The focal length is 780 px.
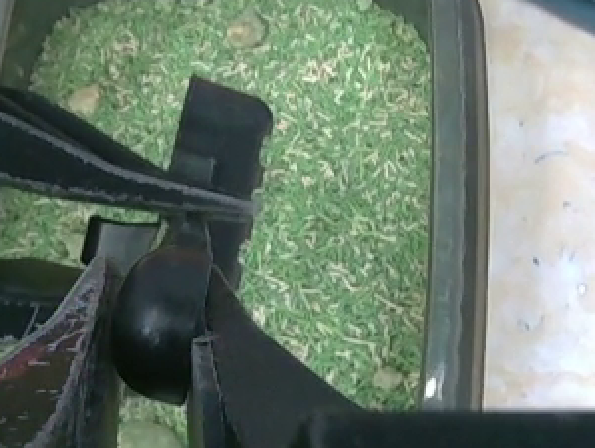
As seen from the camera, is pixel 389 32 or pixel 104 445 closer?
pixel 104 445

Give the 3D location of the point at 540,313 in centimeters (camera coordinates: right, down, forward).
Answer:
(12.4, 4.6, 43.1)

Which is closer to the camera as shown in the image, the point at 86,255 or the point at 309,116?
the point at 86,255

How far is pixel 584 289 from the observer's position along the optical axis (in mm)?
433

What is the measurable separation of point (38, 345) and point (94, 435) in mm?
19

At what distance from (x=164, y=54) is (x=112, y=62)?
0.100 ft

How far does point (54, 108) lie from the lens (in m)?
0.21

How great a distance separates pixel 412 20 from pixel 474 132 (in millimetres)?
103

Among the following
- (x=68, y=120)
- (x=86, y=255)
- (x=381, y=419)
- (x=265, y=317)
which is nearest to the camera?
(x=381, y=419)

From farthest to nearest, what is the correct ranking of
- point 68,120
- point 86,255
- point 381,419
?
point 68,120, point 86,255, point 381,419

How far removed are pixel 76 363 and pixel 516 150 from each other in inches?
15.23

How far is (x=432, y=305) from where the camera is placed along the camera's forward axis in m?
0.34

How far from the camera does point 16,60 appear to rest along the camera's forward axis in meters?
0.42

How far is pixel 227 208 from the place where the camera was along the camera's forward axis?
0.20 metres

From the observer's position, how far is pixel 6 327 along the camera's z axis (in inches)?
6.67

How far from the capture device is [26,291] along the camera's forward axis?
0.570ft

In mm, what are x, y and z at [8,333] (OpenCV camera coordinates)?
(-65, 25, 170)

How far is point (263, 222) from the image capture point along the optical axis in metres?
0.42

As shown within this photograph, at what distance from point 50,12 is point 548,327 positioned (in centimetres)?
32.5

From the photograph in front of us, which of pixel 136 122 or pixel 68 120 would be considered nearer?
pixel 68 120

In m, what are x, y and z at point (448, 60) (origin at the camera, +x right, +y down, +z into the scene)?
(0.064, -0.071, 0.345)

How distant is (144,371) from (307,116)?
1.086 feet

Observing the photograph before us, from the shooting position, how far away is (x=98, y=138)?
211mm
